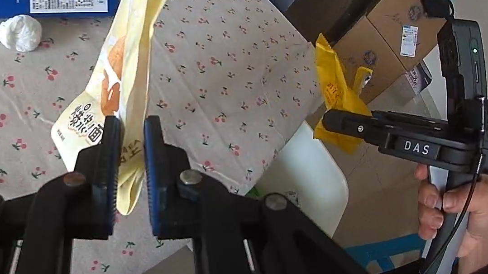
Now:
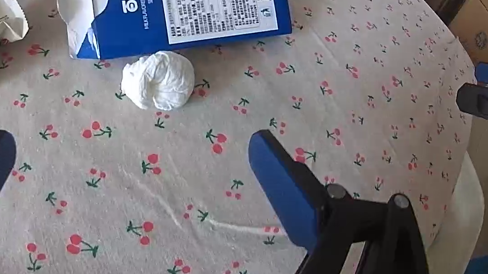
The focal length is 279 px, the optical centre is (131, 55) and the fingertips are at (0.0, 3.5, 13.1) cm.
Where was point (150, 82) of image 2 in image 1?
[12, 31]
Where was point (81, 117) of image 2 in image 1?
out of view
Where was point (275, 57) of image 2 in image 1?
[104, 30]
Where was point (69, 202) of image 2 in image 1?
out of view
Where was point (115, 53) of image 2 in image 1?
out of view
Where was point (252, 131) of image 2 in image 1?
[76, 71]
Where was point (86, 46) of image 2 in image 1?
out of view
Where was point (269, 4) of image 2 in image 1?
out of view
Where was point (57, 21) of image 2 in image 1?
out of view
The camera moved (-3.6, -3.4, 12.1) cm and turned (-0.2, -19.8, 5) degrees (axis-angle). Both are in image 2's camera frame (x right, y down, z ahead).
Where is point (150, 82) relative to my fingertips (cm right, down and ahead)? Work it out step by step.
Match in image 1: (12, 31)
Lens distortion: small
Corrected for the turn = (12, 31) rotated by (0.2, 19.8, -5) degrees = (113, 38)
Disparity in y = 38 - 82 = -44 px
Pixels from centre = 38 - 55 = -17 px
Depth = (focal length · move down - pixels from centre · move ahead) / disparity = (279 · (-3.4) - (-17) · 12.1) / (-44) = (-948.6 - (-205.7)) / (-44) = -742.9 / (-44) = 16.9 cm
Right of the camera = (x - centre x) · depth / focal length = (150 - 131) · 16.9 / 279 = 1.2 cm
Down from the camera = (y - centre y) · depth / focal length = (82 - 55) · 16.9 / 279 = 1.6 cm
From the fingertips = (right, down, depth) - fingertips = (1.2, 1.6, 16.9) - (0.0, 3.5, 13.1) = (1.2, -1.9, 3.8) cm
Between the fingers? no
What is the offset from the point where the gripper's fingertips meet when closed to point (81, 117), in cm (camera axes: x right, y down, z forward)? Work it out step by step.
Match in image 1: out of view, so can't triangulate
Depth ≈ 17.9 cm
Right of the camera ≈ -3.3 cm
Down from the camera ≈ 4.1 cm
From the fingertips = (right, down, depth) - fingertips = (-3.3, 4.1, 17.9) - (0.0, 3.5, 13.1) = (-3.3, 0.6, 4.8) cm
Between the fingers? no
